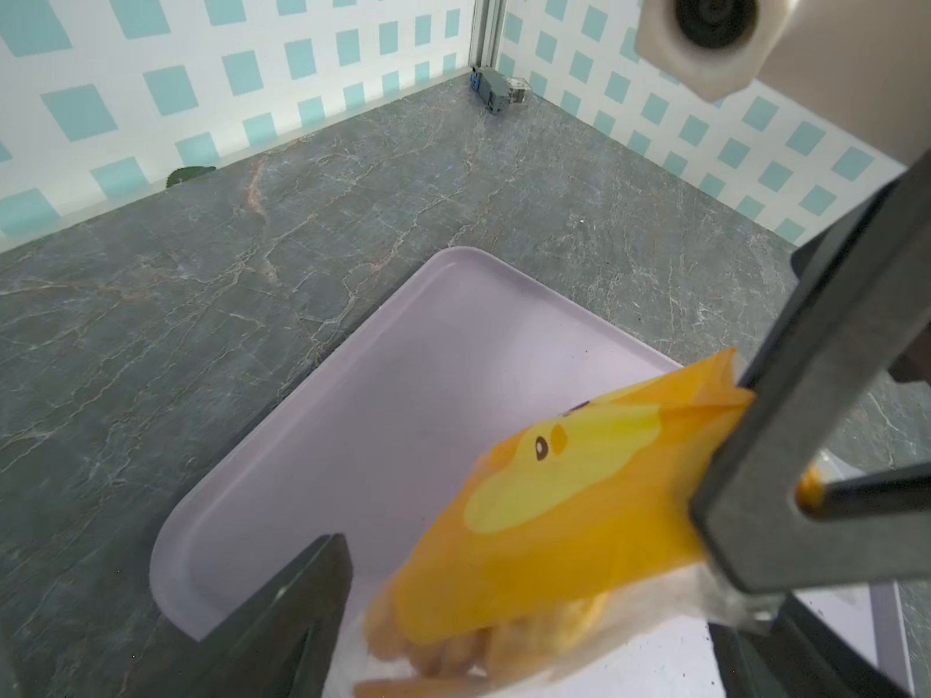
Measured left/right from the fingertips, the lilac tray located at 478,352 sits 3 cm to the left.
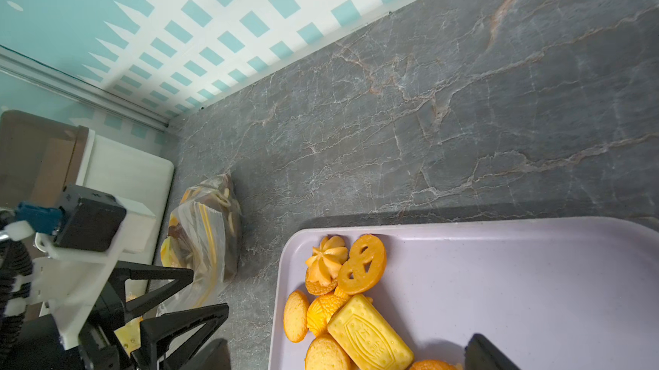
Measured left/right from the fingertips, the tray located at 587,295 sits 13 cm to the right.
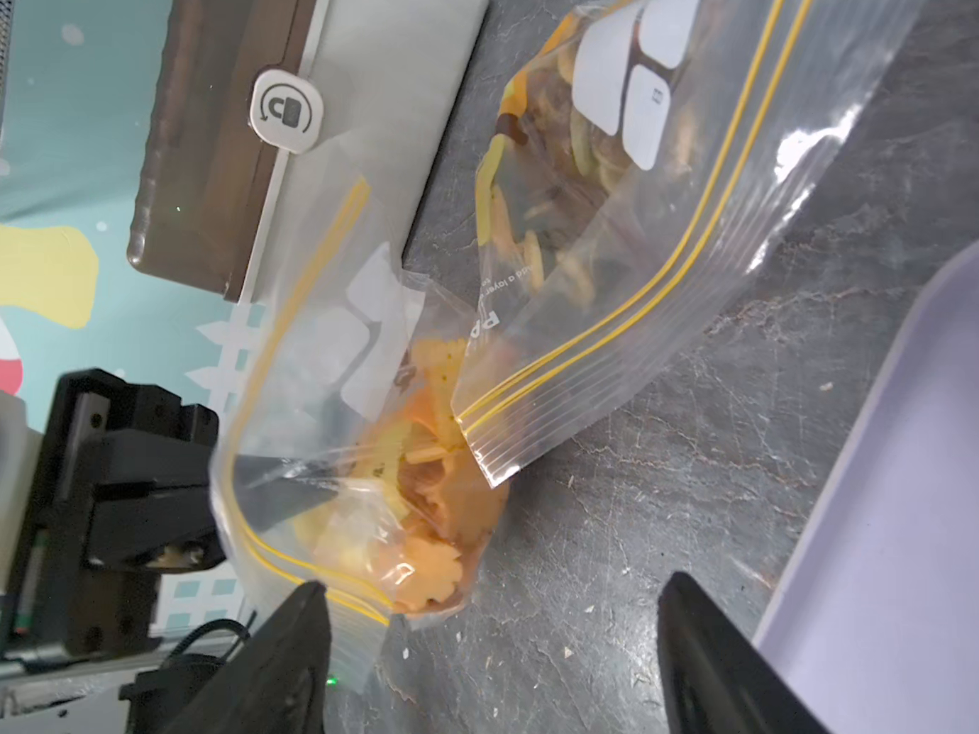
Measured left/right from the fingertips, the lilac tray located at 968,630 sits 12 cm to the right.
